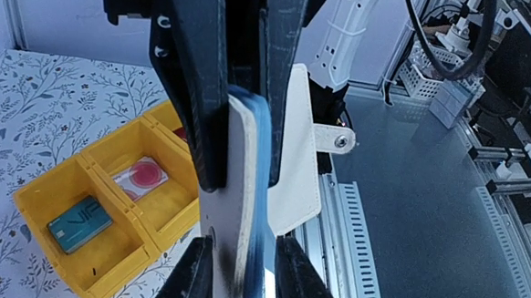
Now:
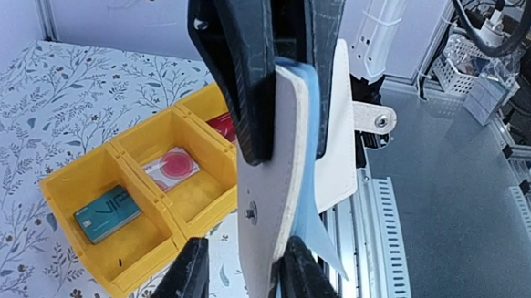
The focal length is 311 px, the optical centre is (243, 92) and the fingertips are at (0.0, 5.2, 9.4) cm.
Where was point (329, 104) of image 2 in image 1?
[283, 133]
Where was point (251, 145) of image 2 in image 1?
[205, 173]
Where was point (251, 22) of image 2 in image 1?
[206, 54]
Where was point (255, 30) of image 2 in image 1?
[210, 62]
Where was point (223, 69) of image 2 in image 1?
[180, 97]
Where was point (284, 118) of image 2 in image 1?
[235, 149]
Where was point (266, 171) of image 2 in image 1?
[222, 198]
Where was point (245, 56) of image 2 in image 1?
[200, 89]
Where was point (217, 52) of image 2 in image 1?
[175, 80]
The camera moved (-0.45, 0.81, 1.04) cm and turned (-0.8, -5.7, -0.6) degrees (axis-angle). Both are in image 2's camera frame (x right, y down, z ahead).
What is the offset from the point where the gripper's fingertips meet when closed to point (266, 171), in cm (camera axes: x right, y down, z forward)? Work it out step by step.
Same point in image 1: (222, 198)
Lens distortion: too large to triangulate
Depth by eye ≈ 9.7 cm
Right of the camera = (x - centre x) · depth / focal length = (266 - 243) · 9.7 / 311 = 0.7 cm
Down from the camera = (y - centre y) · depth / focal length = (171 - 92) · 9.7 / 311 = 2.5 cm
From the fingertips = (right, down, depth) - fingertips = (0.7, 2.5, 9.7) - (0.0, 5.2, 9.4) = (0.7, -2.7, 0.3) cm
Between the fingers? no
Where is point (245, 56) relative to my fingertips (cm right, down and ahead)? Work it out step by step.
Same point in image 1: (200, 89)
Lens distortion: small
Without the rotation = (200, 89) rotated by (0.8, 5.7, 0.6) degrees = (231, 84)
Shift in y = 84 - 56 = 28 px
Pixels from centre = 84 - 92 = -8 px
Depth = (focal length · move down - pixels from centre · move ahead) / shift = (311 · 0.81 - (-8) · 1.04) / 28 = (251.91 - (-8.32)) / 28 = 260.23 / 28 = 9.3 cm
Right of the camera = (x - centre x) · depth / focal length = (245 - 243) · 9.3 / 311 = 0.1 cm
Down from the camera = (y - centre y) · depth / focal length = (56 - 92) · 9.3 / 311 = -1.1 cm
From the fingertips = (right, down, depth) - fingertips = (0.1, -1.1, 9.3) - (0.0, 5.2, 9.4) = (0.1, -6.3, -0.1) cm
Between the fingers? no
